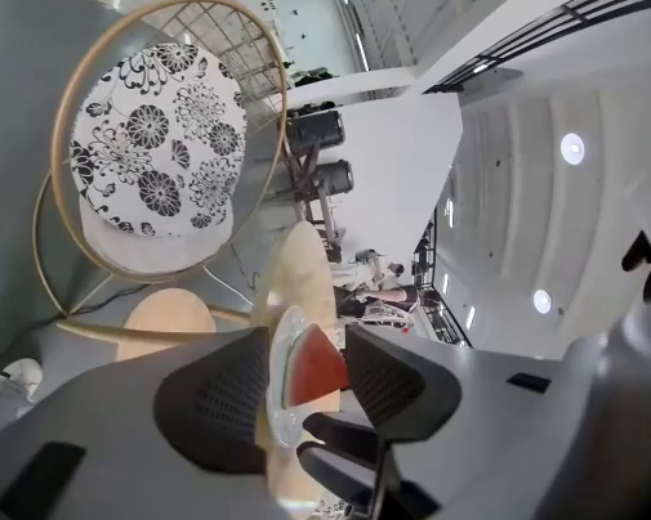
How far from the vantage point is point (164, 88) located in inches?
6.26

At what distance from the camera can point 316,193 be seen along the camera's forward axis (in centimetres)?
182.3

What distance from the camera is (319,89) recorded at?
7.129 ft

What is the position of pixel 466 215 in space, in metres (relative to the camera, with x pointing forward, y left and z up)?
(5.557, -4.589, 1.313)

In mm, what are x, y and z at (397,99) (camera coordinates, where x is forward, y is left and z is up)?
(2766, -1393, 2867)

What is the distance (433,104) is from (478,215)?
12.510 ft

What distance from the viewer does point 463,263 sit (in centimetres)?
592.1

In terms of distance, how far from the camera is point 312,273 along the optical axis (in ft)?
1.185

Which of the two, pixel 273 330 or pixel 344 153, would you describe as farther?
pixel 344 153

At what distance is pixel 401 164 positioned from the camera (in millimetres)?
3272

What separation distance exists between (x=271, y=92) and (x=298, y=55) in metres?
2.497

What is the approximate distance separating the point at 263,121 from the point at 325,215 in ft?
5.153

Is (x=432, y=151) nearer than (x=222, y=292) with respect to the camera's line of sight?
No

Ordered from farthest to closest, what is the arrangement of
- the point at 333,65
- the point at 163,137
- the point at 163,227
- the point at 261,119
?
the point at 333,65, the point at 261,119, the point at 163,227, the point at 163,137

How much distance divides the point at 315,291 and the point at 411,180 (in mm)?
3838

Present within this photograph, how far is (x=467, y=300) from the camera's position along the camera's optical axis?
563.8cm

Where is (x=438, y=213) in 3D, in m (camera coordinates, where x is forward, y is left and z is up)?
(5.696, -3.645, 1.412)

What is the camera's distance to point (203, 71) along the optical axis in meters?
0.193

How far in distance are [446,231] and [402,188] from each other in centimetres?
355.7

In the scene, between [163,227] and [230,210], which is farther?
[230,210]

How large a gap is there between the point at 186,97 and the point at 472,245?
23.677 ft

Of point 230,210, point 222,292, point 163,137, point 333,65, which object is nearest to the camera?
point 163,137

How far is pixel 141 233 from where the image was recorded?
223mm
